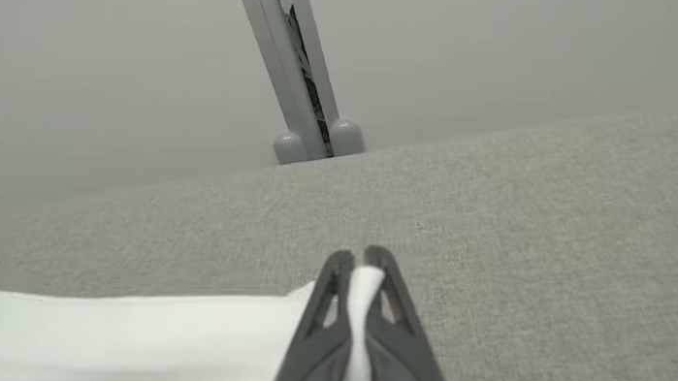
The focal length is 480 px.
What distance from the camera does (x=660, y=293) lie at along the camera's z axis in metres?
0.17

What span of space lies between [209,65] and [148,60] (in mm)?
68

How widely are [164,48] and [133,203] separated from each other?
0.29 m

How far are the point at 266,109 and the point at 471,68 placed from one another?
245mm

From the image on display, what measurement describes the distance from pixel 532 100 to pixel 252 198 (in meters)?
0.41

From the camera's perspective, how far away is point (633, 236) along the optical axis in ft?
0.65

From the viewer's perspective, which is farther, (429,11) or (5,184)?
(5,184)

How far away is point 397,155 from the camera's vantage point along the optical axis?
30.9cm

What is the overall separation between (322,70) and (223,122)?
5.49 inches

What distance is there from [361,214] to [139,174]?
0.49 m

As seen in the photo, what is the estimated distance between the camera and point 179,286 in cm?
22.8

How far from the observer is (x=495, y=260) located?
20.2 centimetres

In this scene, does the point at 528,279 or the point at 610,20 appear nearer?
the point at 528,279

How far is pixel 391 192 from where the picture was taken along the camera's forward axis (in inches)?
10.39

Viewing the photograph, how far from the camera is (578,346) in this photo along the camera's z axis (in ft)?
0.53

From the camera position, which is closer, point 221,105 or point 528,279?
point 528,279

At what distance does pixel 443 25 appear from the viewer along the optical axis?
1.711ft

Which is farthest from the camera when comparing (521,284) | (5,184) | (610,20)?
(5,184)

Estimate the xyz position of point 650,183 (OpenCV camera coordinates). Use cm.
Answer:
(15.0, -0.3, 22.6)

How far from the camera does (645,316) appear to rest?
16.6 cm

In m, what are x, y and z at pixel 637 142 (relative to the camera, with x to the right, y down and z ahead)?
(0.166, -0.027, 0.261)

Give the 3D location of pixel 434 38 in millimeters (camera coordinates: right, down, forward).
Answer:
(104, -166, 531)

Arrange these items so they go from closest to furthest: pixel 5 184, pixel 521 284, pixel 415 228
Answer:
pixel 521 284 < pixel 415 228 < pixel 5 184
